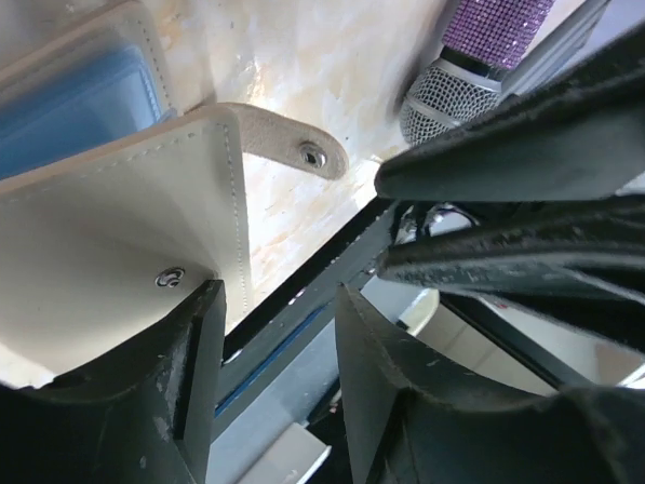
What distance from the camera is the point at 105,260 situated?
0.368ft

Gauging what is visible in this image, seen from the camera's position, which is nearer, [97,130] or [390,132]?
[97,130]

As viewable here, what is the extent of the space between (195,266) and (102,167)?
1.96 inches

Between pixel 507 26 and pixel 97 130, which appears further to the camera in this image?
pixel 507 26

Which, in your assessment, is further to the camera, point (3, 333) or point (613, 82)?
point (3, 333)

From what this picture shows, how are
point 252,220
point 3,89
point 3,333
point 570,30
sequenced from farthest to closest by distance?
point 570,30, point 252,220, point 3,333, point 3,89

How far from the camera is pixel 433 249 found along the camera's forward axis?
0.10 metres

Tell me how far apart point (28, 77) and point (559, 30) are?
1.801ft

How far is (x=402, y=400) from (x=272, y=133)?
9.9 centimetres

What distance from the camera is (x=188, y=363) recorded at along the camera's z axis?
0.09 m

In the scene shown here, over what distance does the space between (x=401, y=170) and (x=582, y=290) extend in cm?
4.9

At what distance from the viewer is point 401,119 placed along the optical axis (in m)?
0.27

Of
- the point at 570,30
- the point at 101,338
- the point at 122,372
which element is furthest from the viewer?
the point at 570,30

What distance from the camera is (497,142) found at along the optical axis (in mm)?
105

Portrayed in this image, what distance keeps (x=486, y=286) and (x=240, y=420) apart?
1.243ft

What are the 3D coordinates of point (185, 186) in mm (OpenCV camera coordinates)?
(-32, -13, 104)

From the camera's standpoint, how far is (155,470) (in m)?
0.07

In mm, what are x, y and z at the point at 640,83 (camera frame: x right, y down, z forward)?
(57, -29, 89)

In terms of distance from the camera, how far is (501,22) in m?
0.23

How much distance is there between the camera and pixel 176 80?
0.13 meters

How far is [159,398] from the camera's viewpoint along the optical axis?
0.07 m

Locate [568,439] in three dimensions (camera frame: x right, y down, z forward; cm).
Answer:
(1.7, 1.4, 3.5)

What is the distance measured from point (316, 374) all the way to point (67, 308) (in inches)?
19.68
